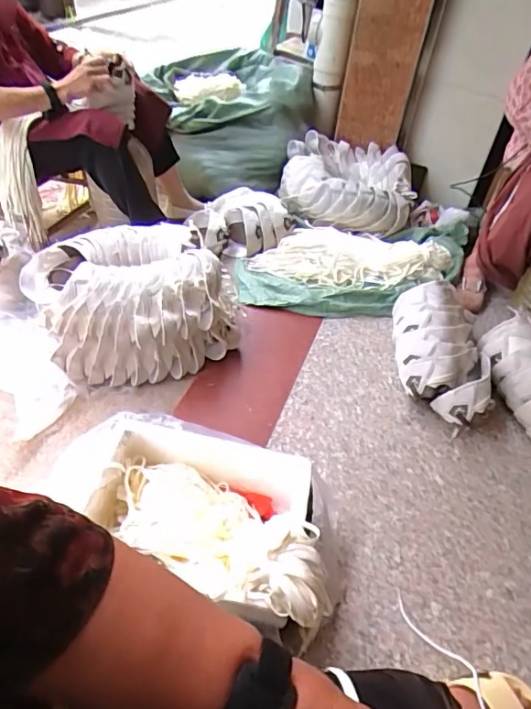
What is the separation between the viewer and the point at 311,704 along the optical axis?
29.8cm

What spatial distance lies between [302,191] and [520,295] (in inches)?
28.31

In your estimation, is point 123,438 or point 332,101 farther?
point 332,101

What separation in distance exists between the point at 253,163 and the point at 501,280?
959 millimetres

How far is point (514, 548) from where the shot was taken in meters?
0.956

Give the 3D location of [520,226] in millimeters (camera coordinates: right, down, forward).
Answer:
(622, -312, 1250)

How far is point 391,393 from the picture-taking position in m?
1.197

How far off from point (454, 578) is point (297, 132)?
4.638 ft

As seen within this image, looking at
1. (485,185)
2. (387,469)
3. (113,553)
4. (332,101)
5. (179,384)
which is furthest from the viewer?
(332,101)

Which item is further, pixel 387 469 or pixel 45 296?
pixel 45 296

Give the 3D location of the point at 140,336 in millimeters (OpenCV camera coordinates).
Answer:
(-277, -40, 1134)

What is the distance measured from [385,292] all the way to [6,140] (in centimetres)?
119.0

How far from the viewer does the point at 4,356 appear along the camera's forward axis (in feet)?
4.341

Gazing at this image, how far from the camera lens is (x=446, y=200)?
6.325 ft

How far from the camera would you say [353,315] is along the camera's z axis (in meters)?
1.404

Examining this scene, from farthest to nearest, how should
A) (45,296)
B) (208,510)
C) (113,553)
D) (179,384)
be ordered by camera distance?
(45,296)
(179,384)
(208,510)
(113,553)

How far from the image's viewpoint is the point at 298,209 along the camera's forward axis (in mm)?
1658

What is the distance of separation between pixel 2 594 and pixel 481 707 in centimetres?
70.5

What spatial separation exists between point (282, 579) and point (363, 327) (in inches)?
32.55

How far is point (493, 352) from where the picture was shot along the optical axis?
1193mm

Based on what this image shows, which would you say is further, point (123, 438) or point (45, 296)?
point (45, 296)

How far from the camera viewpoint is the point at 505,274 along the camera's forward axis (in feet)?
4.598

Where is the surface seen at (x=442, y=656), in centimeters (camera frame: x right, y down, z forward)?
(27.8, 47.3, 80.3)
